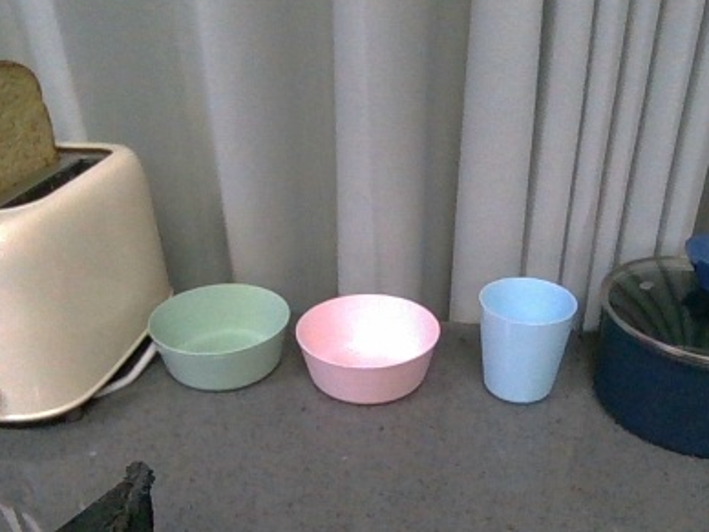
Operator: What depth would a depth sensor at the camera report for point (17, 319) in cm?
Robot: ~50.0 cm
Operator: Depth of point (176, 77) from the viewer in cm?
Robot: ~65.9 cm
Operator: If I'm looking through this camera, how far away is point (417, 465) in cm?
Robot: ~50.0 cm
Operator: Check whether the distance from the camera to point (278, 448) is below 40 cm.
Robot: No
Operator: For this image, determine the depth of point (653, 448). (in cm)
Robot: ~51.1 cm
